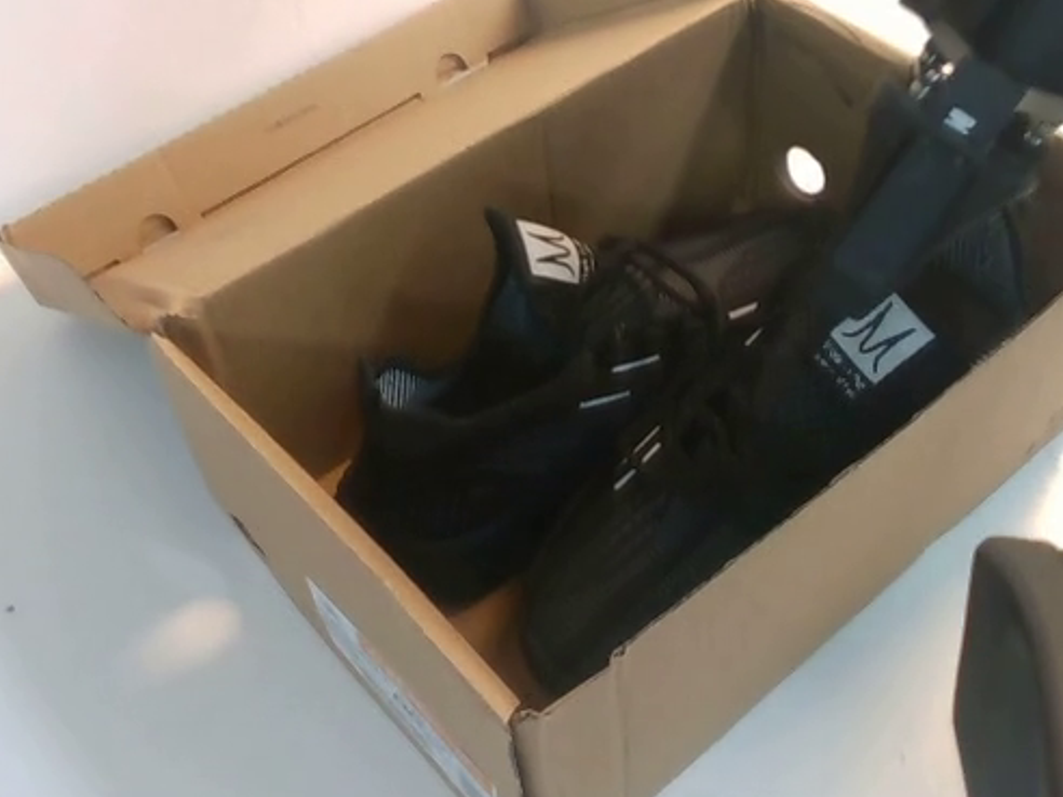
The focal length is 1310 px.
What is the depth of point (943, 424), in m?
0.453
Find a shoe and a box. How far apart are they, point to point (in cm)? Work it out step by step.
Shoe: at (724, 461), depth ≈ 48.3 cm
Box: at (619, 83), depth ≈ 58.5 cm
Offset across the image ≈ 16.6 cm
Depth offset = 58.5 − 48.3 = 10.2 cm
Total distance = √(offset across the image² + depth offset²) = √(16.6² + 10.2²) = 19.5 cm
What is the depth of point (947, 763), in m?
0.489
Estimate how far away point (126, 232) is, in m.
0.694
